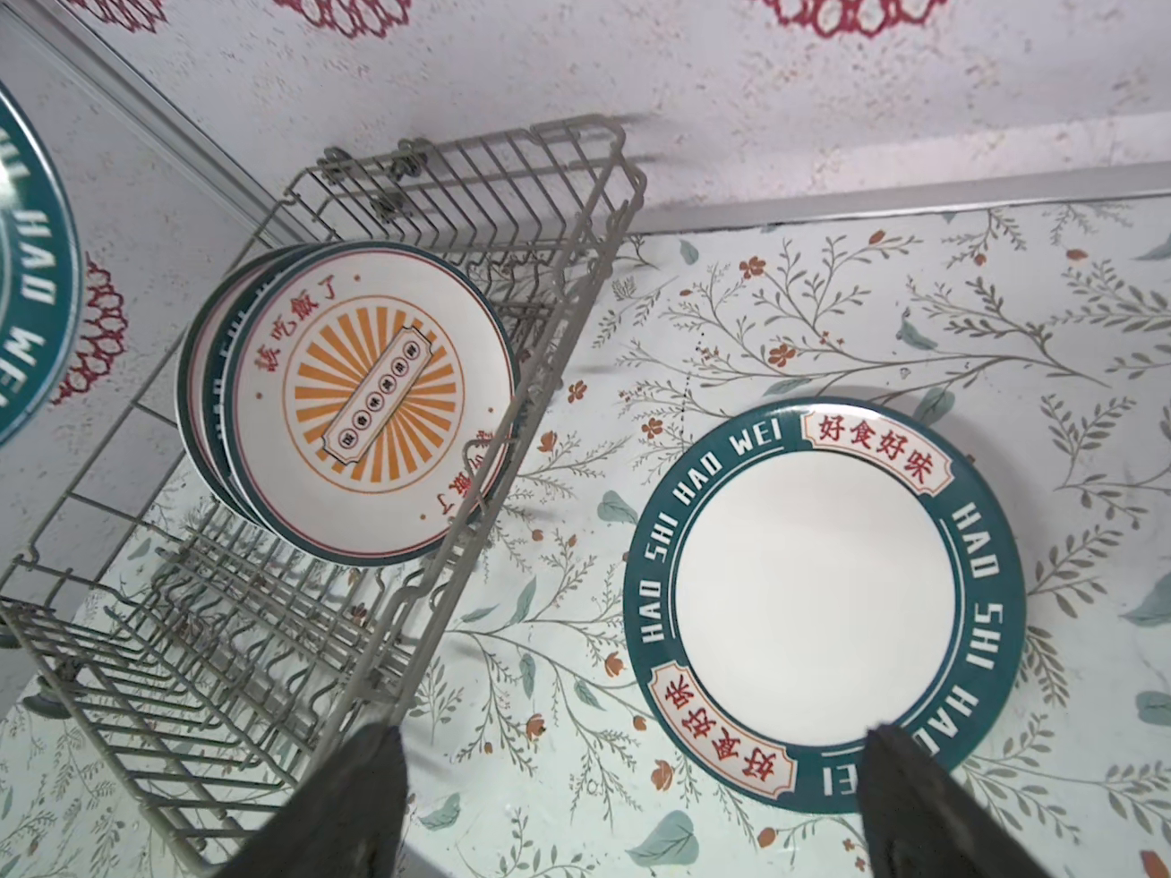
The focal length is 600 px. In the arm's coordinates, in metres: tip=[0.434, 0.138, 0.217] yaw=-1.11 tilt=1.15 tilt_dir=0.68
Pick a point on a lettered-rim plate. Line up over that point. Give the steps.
Lettered-rim plate: at (791, 776)
Where the gripper would land: (849, 835)
Offset right in the picture ≈ -0.017 m
Offset up in the picture ≈ 0.020 m
Picture right, in the arm's axes = (cos(yaw), sin(yaw)) = (cos(-1.11), sin(-1.11)) = (0.445, -0.896)
Picture up, in the arm's axes = (-sin(yaw), cos(yaw)) = (0.896, 0.445)
Move = offset right × picture right + offset up × picture up = -0.017 × (0.445, -0.896) + 0.020 × (0.896, 0.445) = (0.010, 0.024) m
New position = tip + move = (0.434, 0.138) + (0.010, 0.024) = (0.444, 0.162) m
Length of the move = √(0.010² + 0.024²) = 0.026 m
Lined up already (within 0.02 m)? 0.026 ≥ 0.02, so no
